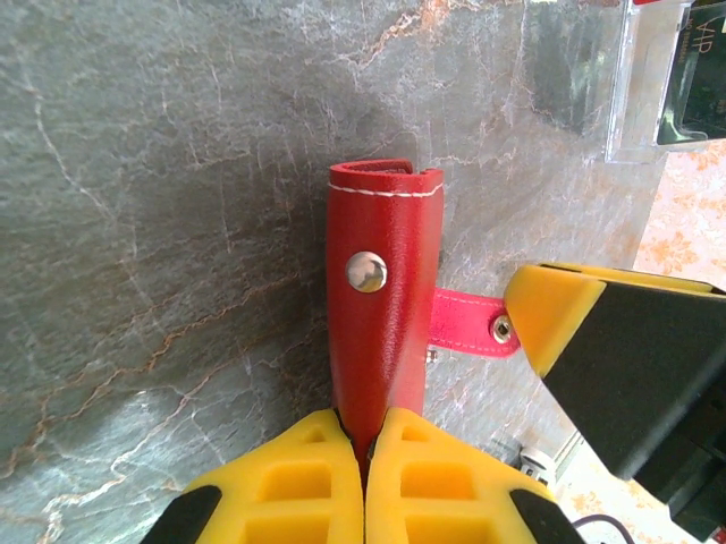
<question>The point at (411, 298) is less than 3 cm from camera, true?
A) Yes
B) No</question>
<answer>B) No</answer>
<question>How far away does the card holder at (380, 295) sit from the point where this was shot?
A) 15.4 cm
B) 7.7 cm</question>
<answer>B) 7.7 cm</answer>
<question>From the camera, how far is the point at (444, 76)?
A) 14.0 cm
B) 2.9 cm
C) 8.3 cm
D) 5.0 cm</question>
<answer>A) 14.0 cm</answer>
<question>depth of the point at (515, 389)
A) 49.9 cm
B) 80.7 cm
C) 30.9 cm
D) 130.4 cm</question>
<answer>C) 30.9 cm</answer>
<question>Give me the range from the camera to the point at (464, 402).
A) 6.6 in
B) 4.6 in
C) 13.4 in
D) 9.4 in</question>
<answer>D) 9.4 in</answer>
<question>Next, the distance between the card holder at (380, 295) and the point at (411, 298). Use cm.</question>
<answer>0.7 cm</answer>
